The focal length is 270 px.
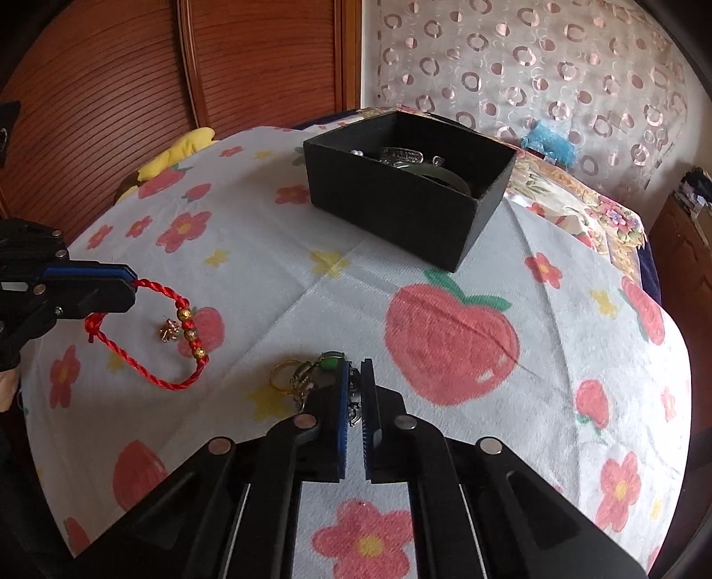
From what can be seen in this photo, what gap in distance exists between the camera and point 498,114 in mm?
1360

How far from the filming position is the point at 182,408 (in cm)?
11.4

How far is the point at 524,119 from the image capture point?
4.164 ft

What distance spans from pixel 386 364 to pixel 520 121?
2.028m

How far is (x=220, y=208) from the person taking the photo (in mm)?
217

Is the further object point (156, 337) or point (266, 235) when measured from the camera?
point (266, 235)

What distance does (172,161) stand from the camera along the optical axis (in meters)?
0.453

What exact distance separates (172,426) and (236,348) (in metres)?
0.058

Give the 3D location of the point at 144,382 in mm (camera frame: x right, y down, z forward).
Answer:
(-123, 48, 121)

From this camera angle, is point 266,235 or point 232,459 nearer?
point 232,459

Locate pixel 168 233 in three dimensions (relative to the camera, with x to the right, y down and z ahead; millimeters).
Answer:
(-168, -60, 201)

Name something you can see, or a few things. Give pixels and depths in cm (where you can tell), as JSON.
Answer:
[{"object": "strawberry-and-flower printed cloth", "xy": [445, 276], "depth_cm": 16.7}, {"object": "open black cardboard box", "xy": [414, 209], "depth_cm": 15.1}, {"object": "gold ring", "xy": [298, 377]}]

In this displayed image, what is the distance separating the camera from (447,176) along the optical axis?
7.82 inches

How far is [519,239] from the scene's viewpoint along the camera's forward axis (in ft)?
0.627

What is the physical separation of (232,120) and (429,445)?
40.45 inches

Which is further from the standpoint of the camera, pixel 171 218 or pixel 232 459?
pixel 171 218

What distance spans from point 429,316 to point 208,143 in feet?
2.064

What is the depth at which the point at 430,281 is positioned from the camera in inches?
6.46
